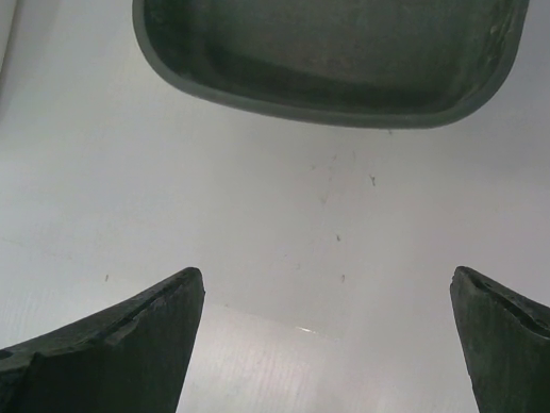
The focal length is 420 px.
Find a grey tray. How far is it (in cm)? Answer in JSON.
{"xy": [364, 49], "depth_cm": 32.2}
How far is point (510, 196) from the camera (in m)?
0.316
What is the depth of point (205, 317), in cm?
34.0
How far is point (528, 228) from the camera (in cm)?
31.6
